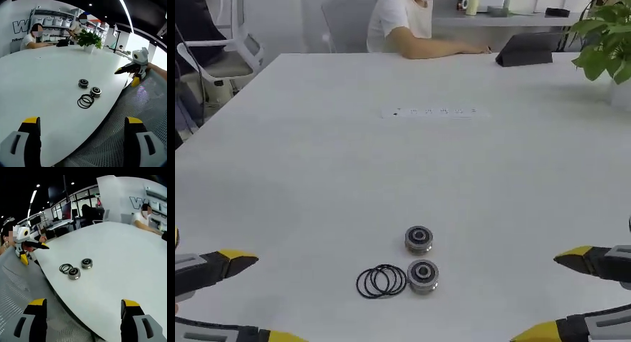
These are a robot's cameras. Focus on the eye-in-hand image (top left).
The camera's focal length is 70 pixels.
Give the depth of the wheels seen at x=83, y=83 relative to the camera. 11.4 in from the camera.
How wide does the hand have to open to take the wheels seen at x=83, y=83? Somewhere near 1.6 in.
